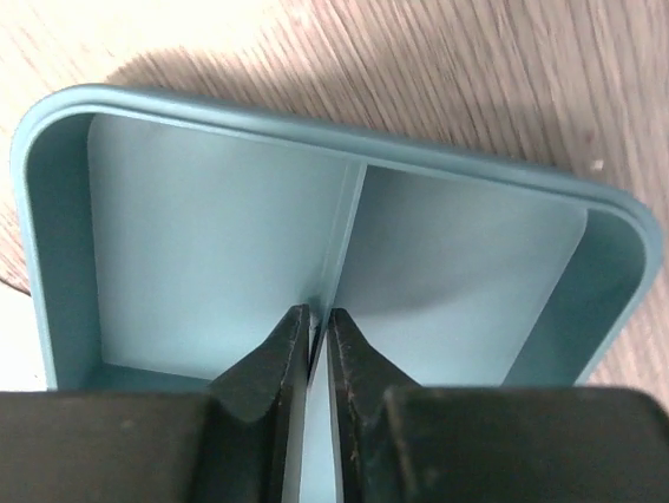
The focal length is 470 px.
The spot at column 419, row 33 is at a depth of 11.3 centimetres.
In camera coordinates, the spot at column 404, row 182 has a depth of 13.0 centimetres.
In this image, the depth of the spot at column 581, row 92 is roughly 12.0 centimetres.
